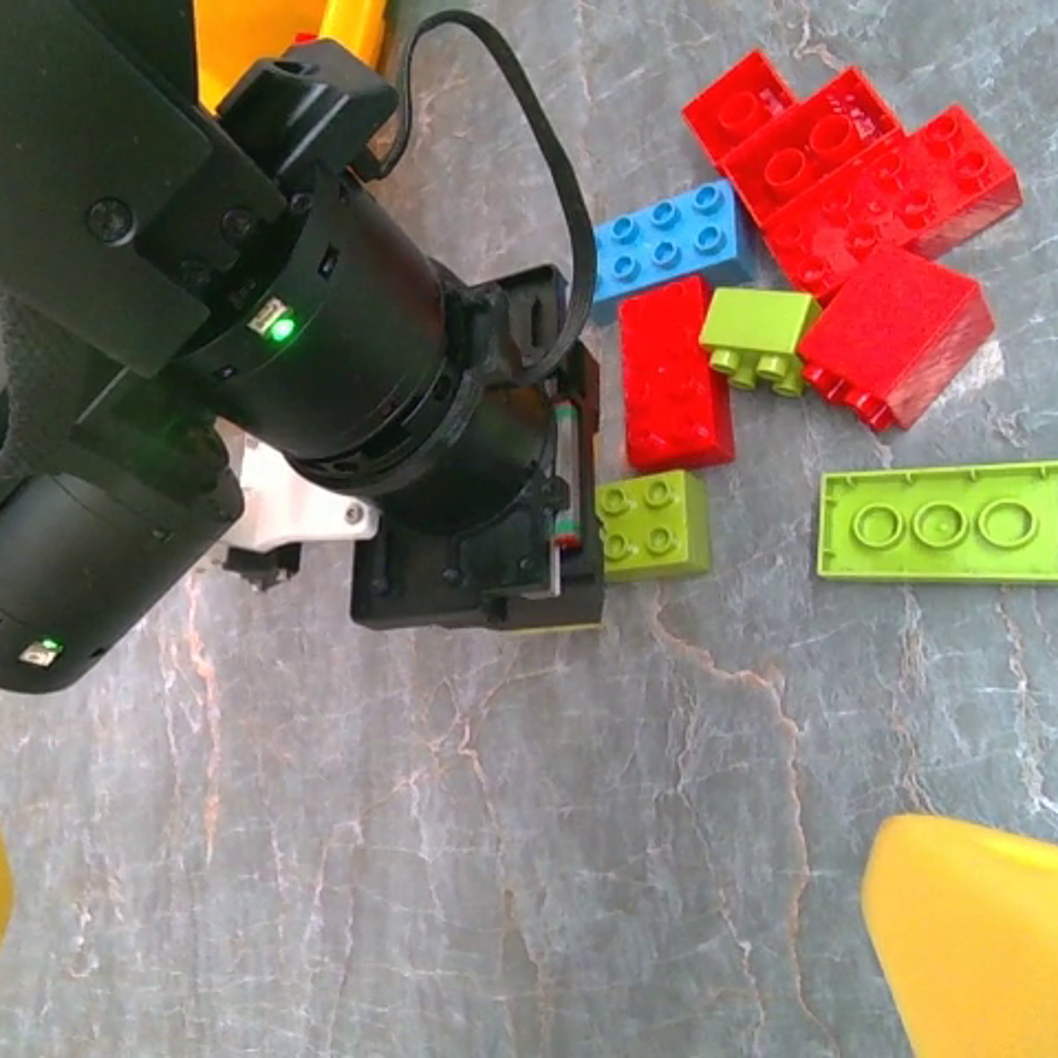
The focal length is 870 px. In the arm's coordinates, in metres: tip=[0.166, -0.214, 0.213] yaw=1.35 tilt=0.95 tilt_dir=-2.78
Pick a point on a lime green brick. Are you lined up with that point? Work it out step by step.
Lime green brick: pixel (651, 516)
Spot straight below the gripper: (885, 813)
Error right in the picture ≈ -0.053 m
Error up in the picture ≈ 0.095 m
Picture right, in the arm's axes = (cos(yaw), sin(yaw)) = (cos(1.35), sin(1.35)) = (0.219, 0.976)
Picture up, in the arm's axes = (-sin(yaw), cos(yaw)) = (-0.976, 0.219)
Move = error right * picture right + error up * picture up = -0.053 * (0.219, 0.976) + 0.095 * (-0.976, 0.219) = (-0.104, -0.031) m
Target = tip + move = (0.166, -0.214) + (-0.104, -0.031) = (0.062, -0.245) m
Length of the move = sqrt((-0.104)^2 + (-0.031)^2) = 0.109 m
Lined up (within 0.02 m)? 0.109 >= 0.02, so no
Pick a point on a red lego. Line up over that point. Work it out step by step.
Red lego: pixel (907, 320)
Spot straight below the gripper: (885, 813)
Error right in the picture ≈ 0.033 m
Error up in the picture ≈ 0.132 m
Picture right, in the arm's axes = (cos(yaw), sin(yaw)) = (cos(1.35), sin(1.35)) = (0.219, 0.976)
Picture up, in the arm's axes = (-sin(yaw), cos(yaw)) = (-0.976, 0.219)
Move = error right * picture right + error up * picture up = 0.033 * (0.219, 0.976) + 0.132 * (-0.976, 0.219) = (-0.122, 0.061) m
Target = tip + move = (0.166, -0.214) + (-0.122, 0.061) = (0.044, -0.153) m
Length of the move = sqrt((-0.122)^2 + 0.061^2) = 0.136 m
Already lined up (within 0.02 m)? 0.136 >= 0.02, so no
